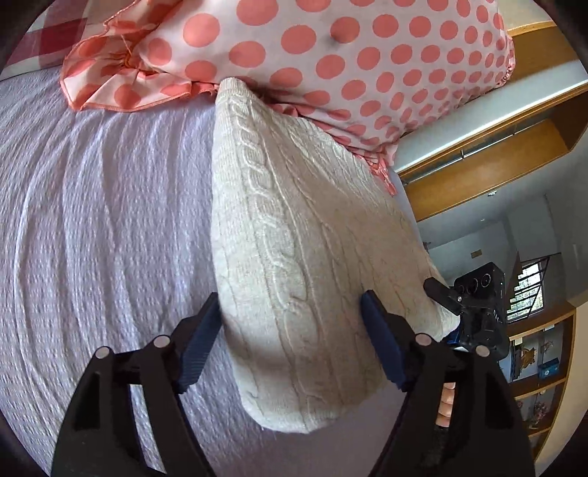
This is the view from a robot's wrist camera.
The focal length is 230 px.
Q1. For the spot at (384, 81) and the spot at (209, 197), which is farther from the camera?
A1. spot at (384, 81)

Q2. Estimate the distance from the camera to the pink polka-dot pillow at (349, 54). Report lengths in m. Round it. Number only.
A2. 0.14

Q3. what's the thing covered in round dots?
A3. a polka-dot pillow

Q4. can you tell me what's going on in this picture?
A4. a black gripper is reaching down to a cream cable-knit cushion or bundle on a grey ribbed surface. behind it there's a pink pillow with coral dots and a bit of red-checked fabric. off to the right you can see part of a room with wooden shelves.

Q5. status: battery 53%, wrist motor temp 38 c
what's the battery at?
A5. the battery is at 53%.

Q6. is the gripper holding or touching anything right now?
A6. yeah, its fingers look to be touching the cream cable-knit item.

Q7. Identify the one closer to the camera: the spot at (264, 80) or the spot at (158, 348).
A7. spot at (158, 348)

